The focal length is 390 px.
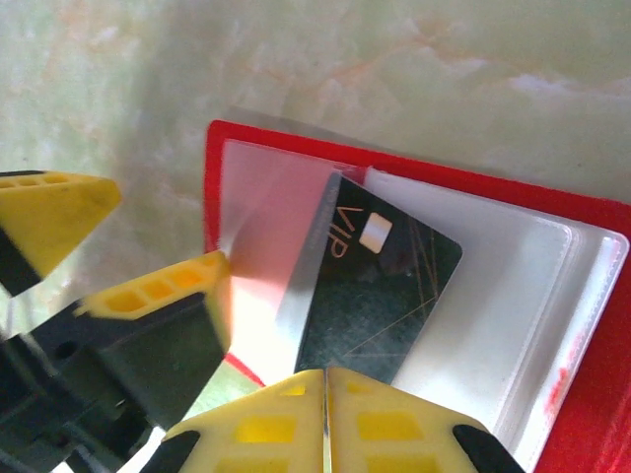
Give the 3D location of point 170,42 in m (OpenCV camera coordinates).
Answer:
(-0.075, -0.098, 0.191)

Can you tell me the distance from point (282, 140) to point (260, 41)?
44mm

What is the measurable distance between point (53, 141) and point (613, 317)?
1.080ft

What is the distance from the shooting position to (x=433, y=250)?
0.118 metres

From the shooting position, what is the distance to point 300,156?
146 millimetres

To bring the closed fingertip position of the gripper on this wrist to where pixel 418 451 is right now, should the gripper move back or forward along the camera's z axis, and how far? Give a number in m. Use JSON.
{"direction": "back", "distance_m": 0.034}

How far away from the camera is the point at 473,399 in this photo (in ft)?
0.379

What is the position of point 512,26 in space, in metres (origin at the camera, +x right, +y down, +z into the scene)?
(0.055, -0.059, 0.107)

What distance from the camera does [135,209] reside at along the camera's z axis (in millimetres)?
218

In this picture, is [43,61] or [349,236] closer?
[349,236]

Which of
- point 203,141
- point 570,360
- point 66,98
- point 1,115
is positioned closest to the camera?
point 570,360

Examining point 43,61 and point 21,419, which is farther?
point 43,61

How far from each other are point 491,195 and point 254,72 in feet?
0.355

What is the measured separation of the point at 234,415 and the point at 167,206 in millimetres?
154

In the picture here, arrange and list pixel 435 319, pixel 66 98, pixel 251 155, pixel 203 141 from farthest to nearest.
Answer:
pixel 66 98, pixel 203 141, pixel 251 155, pixel 435 319

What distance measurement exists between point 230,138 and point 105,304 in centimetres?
8.6

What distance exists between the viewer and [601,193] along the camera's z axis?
9.8cm

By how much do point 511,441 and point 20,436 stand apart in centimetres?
15.0

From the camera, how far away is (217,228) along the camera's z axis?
177mm

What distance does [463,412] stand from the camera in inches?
4.61

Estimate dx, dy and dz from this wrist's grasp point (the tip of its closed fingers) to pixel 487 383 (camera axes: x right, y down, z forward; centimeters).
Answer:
(4.9, 0.7, 2.1)

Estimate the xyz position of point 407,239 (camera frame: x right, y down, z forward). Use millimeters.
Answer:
(28, 1, 122)

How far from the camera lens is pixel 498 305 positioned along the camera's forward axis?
0.114m

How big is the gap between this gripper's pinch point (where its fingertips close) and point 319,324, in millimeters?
51

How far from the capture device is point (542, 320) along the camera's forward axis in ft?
0.351

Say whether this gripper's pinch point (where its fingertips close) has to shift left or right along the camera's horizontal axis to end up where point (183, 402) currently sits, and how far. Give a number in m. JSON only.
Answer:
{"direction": "left", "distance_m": 0.052}

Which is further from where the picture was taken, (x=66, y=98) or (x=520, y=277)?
(x=66, y=98)
